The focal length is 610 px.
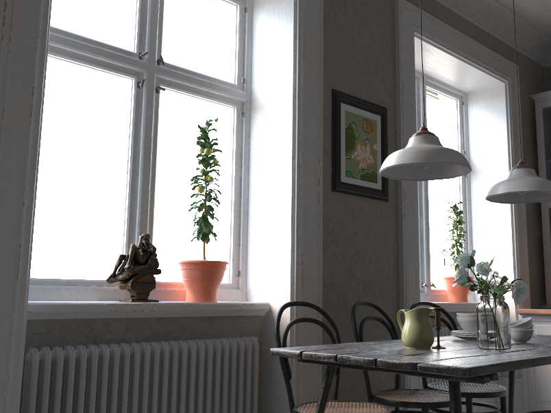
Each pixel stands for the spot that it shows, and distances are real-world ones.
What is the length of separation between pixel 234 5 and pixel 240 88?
1.74 feet

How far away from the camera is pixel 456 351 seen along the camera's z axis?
2381 millimetres

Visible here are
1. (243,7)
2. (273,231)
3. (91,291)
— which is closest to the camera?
(91,291)

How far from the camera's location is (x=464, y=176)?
526cm

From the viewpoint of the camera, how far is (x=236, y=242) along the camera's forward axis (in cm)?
349

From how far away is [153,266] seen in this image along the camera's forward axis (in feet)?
9.52

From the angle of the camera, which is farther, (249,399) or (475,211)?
(475,211)

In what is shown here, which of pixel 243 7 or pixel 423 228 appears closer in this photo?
pixel 243 7

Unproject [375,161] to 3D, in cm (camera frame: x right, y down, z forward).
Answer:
(63, -28, 379)

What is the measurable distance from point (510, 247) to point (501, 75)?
4.77ft

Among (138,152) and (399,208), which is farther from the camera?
(399,208)

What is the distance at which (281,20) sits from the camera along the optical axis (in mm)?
3503

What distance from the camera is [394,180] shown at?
3.92m

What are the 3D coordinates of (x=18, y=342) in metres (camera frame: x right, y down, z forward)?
(-0.93, 0.49, 2.24)

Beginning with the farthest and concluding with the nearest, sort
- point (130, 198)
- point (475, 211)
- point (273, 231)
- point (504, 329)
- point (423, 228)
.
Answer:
point (475, 211)
point (423, 228)
point (273, 231)
point (130, 198)
point (504, 329)

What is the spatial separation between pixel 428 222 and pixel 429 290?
0.54m

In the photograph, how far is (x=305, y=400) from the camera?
10.4 ft

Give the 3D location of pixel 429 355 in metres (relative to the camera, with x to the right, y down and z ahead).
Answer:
(0.56, 0.55, 2.20)

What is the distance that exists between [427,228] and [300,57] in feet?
6.60

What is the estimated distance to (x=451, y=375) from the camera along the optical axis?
1.87 metres

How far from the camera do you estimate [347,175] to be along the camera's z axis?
360cm

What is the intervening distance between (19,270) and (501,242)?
3927mm

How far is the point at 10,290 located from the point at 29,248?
6.6 inches
